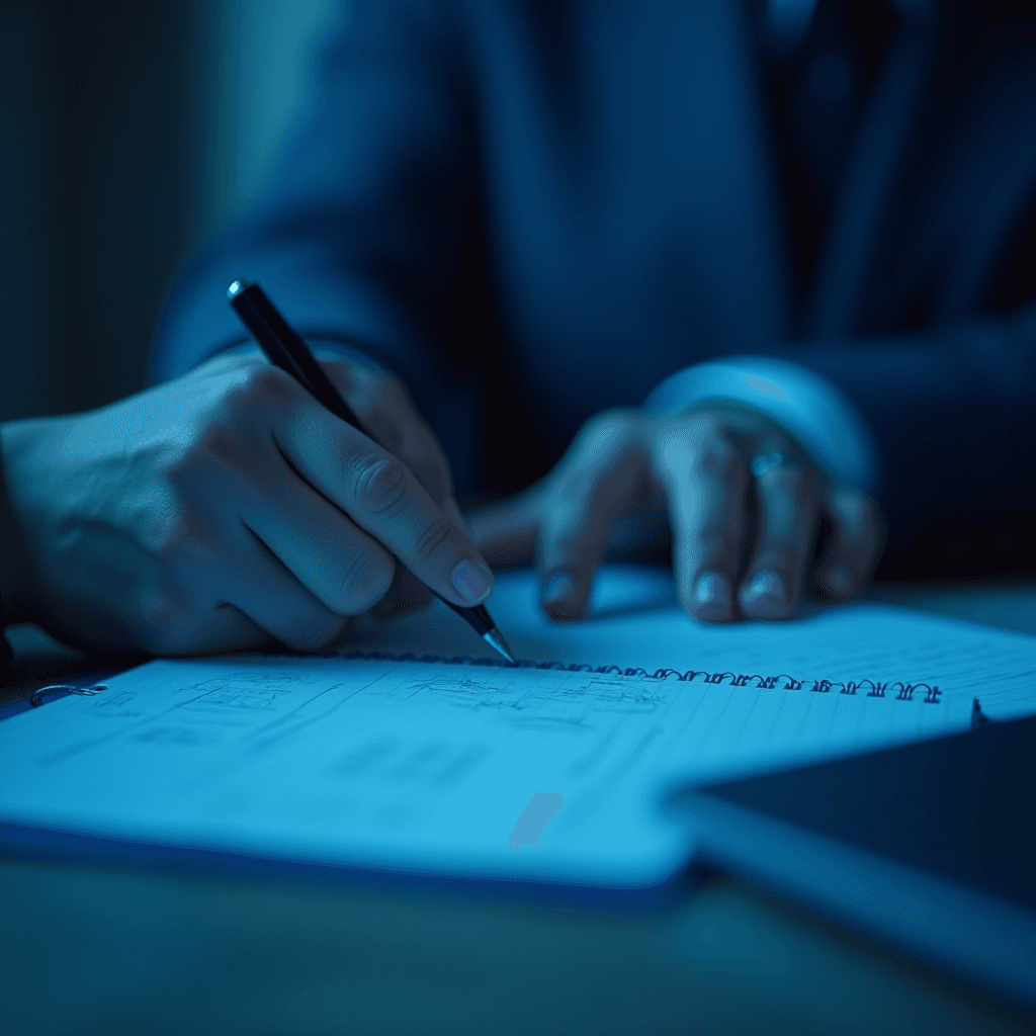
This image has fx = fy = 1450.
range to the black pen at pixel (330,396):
40.4 centimeters.
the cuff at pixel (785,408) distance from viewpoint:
55.4 centimeters.
